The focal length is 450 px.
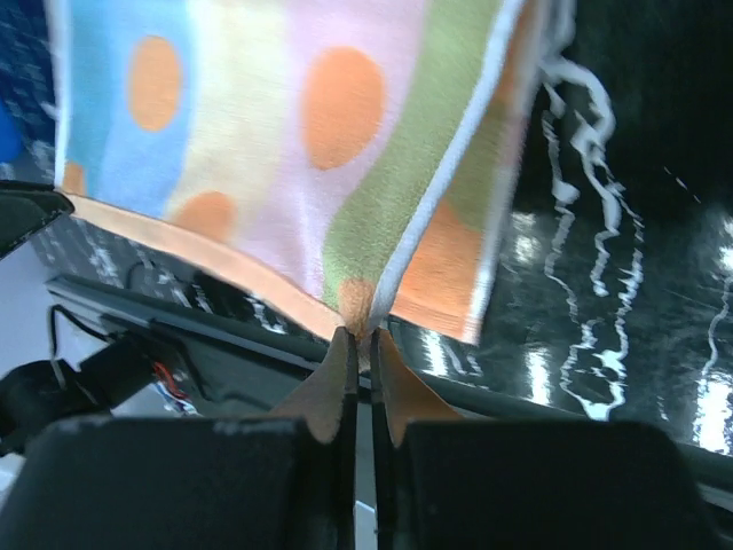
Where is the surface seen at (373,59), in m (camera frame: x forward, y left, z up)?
(0.162, -0.001, 0.080)

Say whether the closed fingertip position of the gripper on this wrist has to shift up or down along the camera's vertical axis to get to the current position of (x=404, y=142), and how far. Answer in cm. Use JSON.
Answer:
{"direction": "up", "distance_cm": 7.0}

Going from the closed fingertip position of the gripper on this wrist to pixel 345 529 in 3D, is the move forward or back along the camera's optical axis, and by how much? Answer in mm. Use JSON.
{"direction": "back", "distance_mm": 81}

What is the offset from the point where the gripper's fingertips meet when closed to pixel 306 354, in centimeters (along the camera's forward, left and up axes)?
(16.3, 4.3, -3.3)

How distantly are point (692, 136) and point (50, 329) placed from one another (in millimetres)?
573

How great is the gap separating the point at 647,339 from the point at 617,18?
0.344 ft

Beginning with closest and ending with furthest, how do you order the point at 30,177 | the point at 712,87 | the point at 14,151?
the point at 712,87
the point at 14,151
the point at 30,177

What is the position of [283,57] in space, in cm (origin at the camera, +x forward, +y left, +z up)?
(18.4, 3.6, 9.2)

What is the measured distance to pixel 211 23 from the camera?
199mm

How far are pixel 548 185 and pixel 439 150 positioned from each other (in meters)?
0.039

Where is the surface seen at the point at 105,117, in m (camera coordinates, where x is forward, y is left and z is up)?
(0.257, 0.153, 0.094)

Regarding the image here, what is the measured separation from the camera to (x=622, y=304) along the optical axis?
158mm

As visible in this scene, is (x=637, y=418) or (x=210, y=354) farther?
(x=210, y=354)

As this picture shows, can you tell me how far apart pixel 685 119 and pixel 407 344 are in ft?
0.514

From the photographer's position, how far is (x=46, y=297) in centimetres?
69.4

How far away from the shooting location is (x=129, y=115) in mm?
247

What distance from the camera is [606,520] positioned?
1.16 inches

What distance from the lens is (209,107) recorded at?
0.710 feet

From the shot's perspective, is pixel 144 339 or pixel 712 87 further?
pixel 144 339

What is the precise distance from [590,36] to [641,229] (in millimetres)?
61

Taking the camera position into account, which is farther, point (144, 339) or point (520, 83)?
point (144, 339)

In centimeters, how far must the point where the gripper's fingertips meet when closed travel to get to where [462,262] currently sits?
6.3

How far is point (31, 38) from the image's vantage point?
32.4 centimetres

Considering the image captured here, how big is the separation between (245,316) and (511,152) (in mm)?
242

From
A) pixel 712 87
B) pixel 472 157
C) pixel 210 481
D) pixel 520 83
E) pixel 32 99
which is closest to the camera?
pixel 210 481

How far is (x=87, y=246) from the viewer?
48.1 cm

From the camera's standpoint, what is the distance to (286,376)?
340 mm
